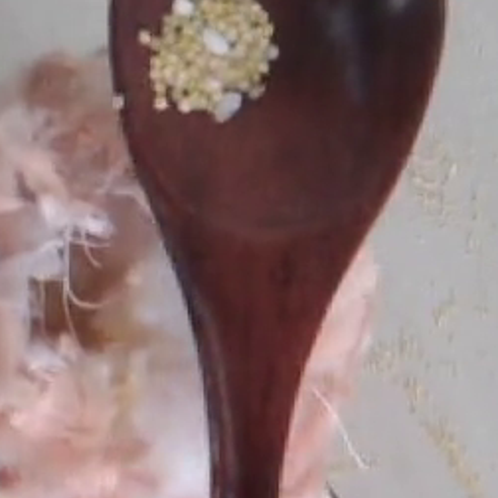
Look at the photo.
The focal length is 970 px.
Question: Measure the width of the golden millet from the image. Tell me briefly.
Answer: Somewhere near 1.5 cm.

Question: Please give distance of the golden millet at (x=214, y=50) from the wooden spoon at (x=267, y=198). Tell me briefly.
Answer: Around 1.7 cm, point to point.

